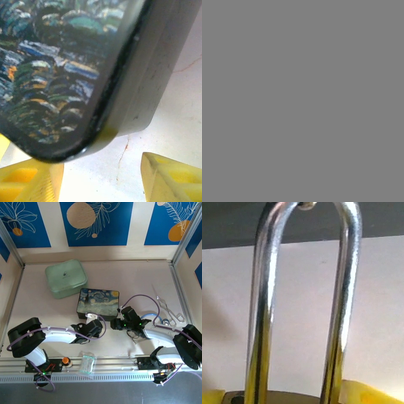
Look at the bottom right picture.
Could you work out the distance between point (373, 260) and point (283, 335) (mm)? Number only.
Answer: 42
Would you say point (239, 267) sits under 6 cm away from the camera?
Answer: No.
